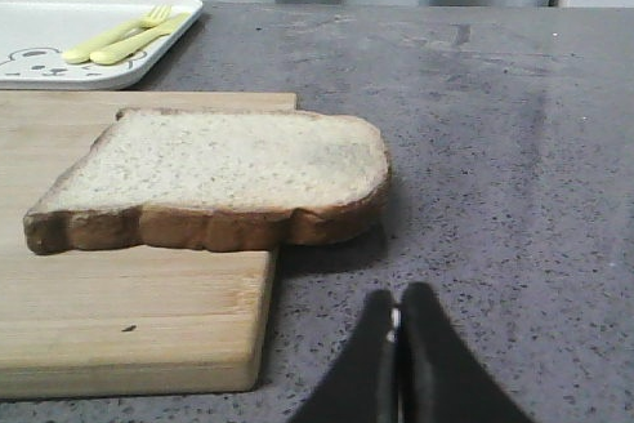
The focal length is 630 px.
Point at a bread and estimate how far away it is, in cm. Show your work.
Position in the image: (219, 181)
Opposite edges: (55, 182), (390, 178)
Size in pixels = √((390 - 55)² + (182 - 178)²) = 335 px
Physical size ≈ 13.9 cm
Distance = focal length × physical size / size in pixels = 630 × 13.9 / 335 = 26.1 cm
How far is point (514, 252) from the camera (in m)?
0.287
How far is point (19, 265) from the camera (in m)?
0.241
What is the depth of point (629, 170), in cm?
36.6
